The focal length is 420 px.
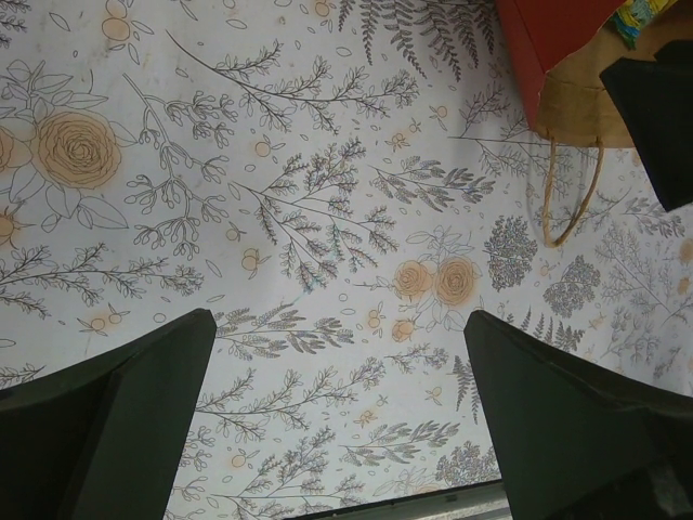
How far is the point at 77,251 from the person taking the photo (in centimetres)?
22.2

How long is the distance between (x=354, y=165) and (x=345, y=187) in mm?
16

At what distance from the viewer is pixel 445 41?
0.294 m

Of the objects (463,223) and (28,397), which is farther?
(463,223)

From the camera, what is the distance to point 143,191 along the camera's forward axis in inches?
9.06

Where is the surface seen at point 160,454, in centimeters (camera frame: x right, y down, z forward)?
(-4.9, 4.9, 10.8)

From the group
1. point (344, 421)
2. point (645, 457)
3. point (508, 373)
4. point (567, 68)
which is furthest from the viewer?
point (567, 68)

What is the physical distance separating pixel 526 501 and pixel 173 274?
0.209 meters

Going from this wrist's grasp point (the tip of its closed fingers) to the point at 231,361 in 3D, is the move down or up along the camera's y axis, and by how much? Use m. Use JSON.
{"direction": "down", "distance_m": 0.041}

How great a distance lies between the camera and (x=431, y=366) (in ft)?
1.093

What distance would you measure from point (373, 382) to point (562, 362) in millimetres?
228

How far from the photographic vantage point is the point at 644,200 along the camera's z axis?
0.415 meters

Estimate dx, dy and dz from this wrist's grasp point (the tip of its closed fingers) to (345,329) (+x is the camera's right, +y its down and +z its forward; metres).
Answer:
(0.001, 0.026, 0.147)

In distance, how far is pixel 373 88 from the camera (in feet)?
0.909

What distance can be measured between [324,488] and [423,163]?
0.249 metres

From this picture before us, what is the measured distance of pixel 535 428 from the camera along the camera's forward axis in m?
0.098

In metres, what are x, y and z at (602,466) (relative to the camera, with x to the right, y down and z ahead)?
(0.044, 0.035, 0.072)

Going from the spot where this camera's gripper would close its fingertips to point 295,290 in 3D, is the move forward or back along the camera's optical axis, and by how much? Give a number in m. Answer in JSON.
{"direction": "forward", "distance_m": 0.127}

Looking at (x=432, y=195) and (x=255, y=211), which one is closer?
(x=255, y=211)

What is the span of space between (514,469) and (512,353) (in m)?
0.031

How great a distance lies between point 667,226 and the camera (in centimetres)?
43.7

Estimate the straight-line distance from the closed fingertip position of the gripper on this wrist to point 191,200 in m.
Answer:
0.138

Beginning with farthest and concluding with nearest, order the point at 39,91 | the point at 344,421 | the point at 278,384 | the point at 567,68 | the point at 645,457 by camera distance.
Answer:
1. the point at 567,68
2. the point at 344,421
3. the point at 278,384
4. the point at 39,91
5. the point at 645,457

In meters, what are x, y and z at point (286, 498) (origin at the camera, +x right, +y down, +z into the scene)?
(-0.045, 0.166, 0.297)

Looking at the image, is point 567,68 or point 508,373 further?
point 567,68

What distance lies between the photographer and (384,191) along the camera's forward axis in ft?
0.960

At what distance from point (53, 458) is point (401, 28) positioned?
296mm
